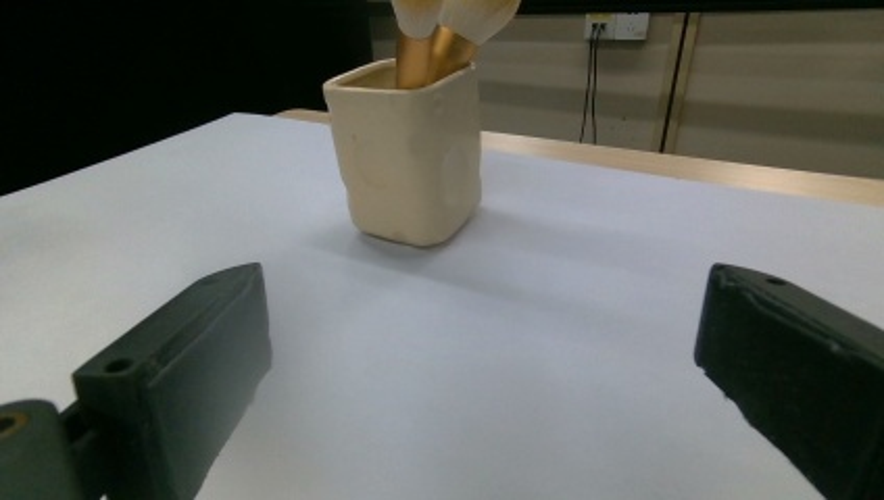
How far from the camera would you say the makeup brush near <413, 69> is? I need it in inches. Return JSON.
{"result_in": 9.7}
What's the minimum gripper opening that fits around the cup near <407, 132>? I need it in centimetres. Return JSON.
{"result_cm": 9.6}
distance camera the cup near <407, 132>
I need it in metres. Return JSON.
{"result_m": 0.260}
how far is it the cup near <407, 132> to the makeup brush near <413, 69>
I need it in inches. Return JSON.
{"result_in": 1.3}
